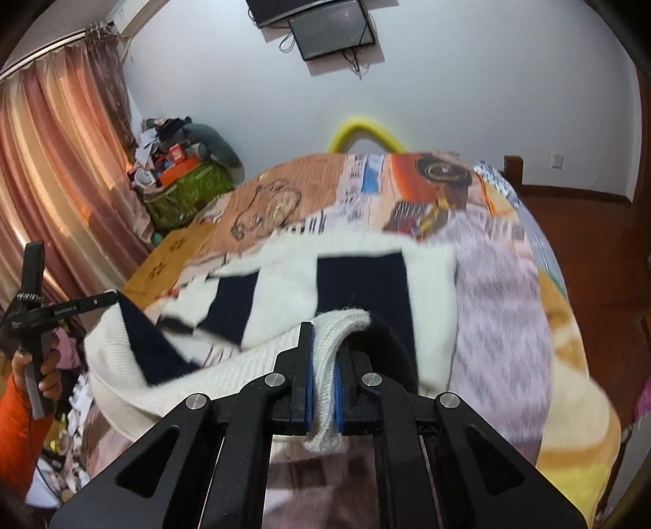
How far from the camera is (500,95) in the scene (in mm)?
812

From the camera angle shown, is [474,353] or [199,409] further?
[474,353]

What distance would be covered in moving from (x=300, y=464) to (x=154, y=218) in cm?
202.1

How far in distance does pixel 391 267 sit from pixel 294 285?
4.62 inches

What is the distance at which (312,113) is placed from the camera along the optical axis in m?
1.27

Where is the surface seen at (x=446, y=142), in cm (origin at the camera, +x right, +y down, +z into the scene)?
(72.1, -71.9, 114.9)

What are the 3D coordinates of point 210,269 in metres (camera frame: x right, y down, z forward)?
(-0.269, -0.001, 0.595)

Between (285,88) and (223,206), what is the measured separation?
830 millimetres

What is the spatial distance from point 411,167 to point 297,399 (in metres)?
0.64

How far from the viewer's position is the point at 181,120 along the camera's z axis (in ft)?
4.23

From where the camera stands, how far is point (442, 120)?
1065mm

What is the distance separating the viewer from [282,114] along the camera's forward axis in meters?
1.32

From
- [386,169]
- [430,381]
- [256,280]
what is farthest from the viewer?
[386,169]

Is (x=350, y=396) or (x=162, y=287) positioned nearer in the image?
(x=350, y=396)

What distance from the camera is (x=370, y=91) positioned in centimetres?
108.5

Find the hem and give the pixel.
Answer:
(342, 322)

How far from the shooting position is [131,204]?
1.50 meters

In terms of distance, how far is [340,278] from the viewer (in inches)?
10.96
